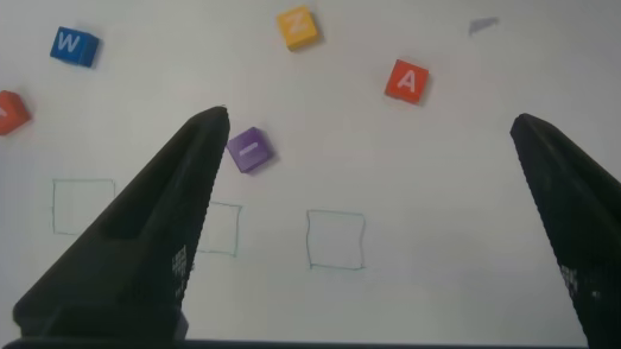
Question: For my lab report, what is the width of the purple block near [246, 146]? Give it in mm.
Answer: I'd estimate 30 mm.

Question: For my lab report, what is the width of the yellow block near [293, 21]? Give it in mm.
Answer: I'd estimate 28 mm.

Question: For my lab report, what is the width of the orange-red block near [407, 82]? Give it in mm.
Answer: I'd estimate 31 mm.

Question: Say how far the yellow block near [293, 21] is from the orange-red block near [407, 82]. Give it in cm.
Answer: About 11.4 cm.

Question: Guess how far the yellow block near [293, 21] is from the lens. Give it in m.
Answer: 0.341 m, roughly.

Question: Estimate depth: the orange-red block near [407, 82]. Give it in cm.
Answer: It's roughly 33.3 cm from the lens.

